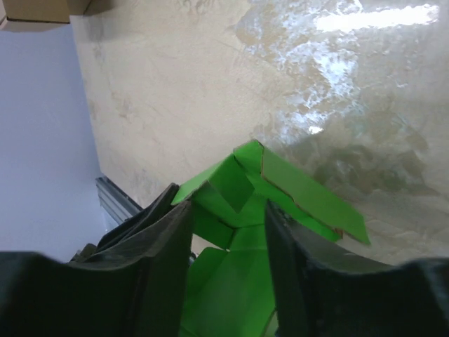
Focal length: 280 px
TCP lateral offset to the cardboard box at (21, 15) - left: 220 mm
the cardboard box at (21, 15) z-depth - 290 mm
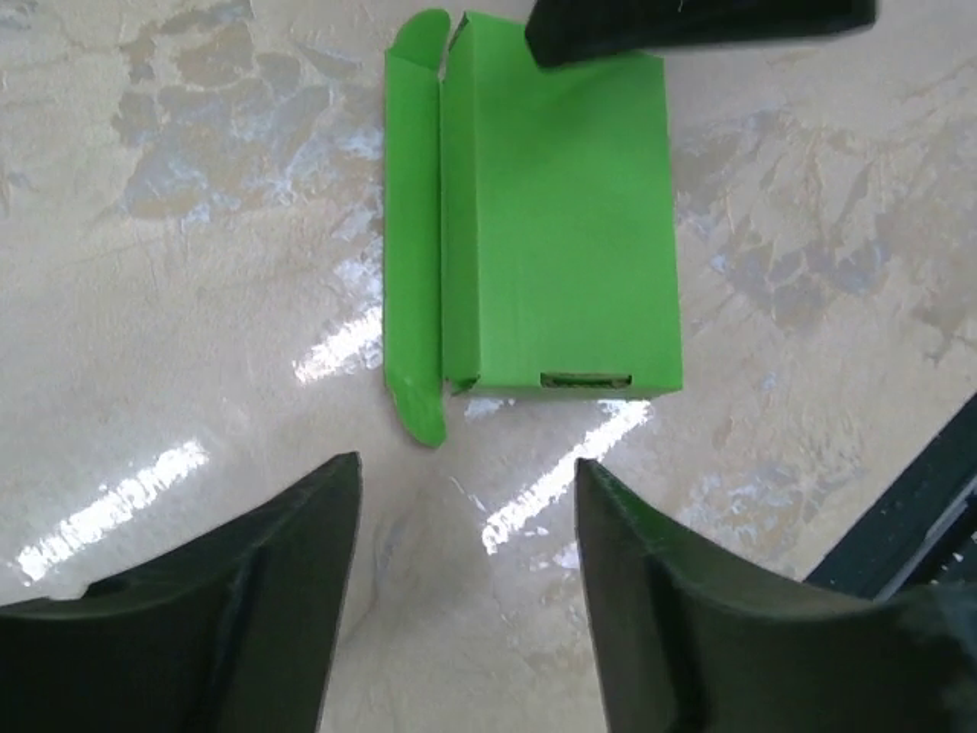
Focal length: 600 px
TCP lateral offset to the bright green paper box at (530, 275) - right: 19 mm
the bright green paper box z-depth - 194 mm
